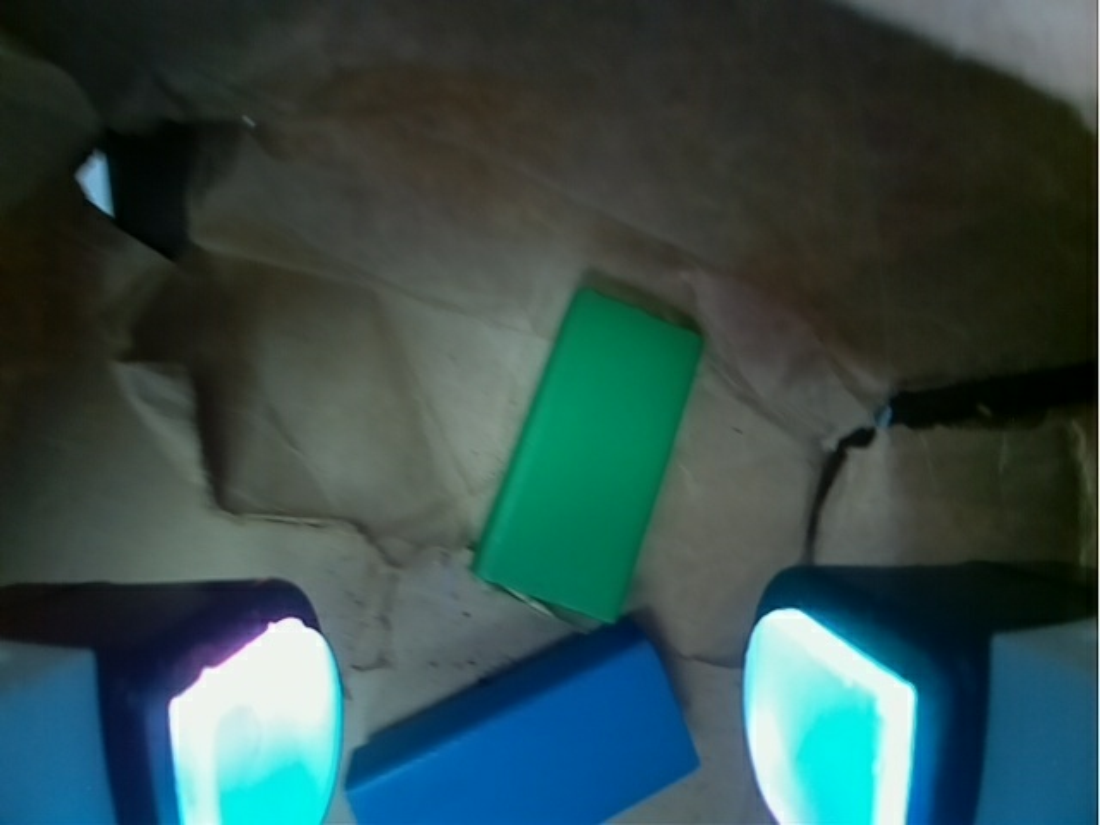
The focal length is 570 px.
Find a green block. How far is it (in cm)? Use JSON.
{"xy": [592, 456], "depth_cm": 11.6}
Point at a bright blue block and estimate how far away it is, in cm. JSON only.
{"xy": [525, 739], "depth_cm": 10.6}
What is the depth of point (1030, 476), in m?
0.085
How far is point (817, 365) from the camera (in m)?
0.116
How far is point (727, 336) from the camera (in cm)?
12.4
